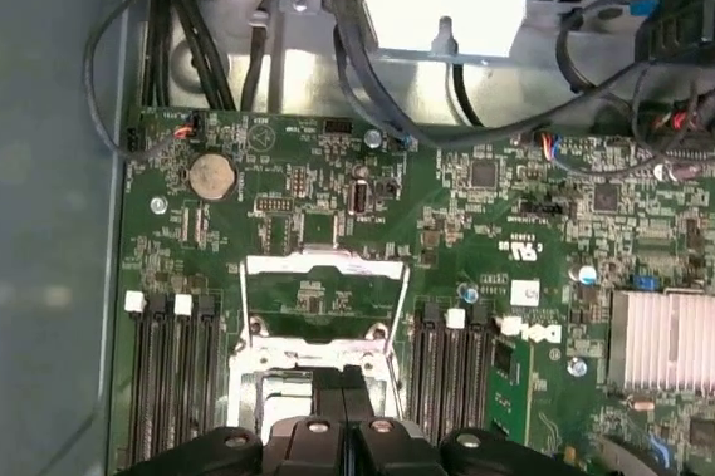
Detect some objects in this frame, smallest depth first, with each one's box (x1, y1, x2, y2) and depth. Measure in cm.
black cable: [333, 28, 407, 141], 17.0 cm
black cable: [553, 65, 697, 178], 21.7 cm
black memory slot: [126, 318, 147, 467], 21.8 cm
silver heat sink: [608, 291, 715, 394], 21.9 cm
black memory slot: [177, 320, 197, 443], 21.9 cm
black cable: [631, 73, 715, 163], 21.9 cm
black memory slot: [200, 308, 220, 432], 22.0 cm
black memory slot: [155, 318, 176, 453], 22.0 cm
black memory slot: [464, 327, 493, 427], 22.2 cm
black memory slot: [408, 316, 426, 423], 22.2 cm
black memory slot: [420, 324, 445, 442], 22.2 cm
black memory slot: [440, 329, 467, 437], 22.4 cm
black cable: [451, 64, 485, 127], 23.1 cm

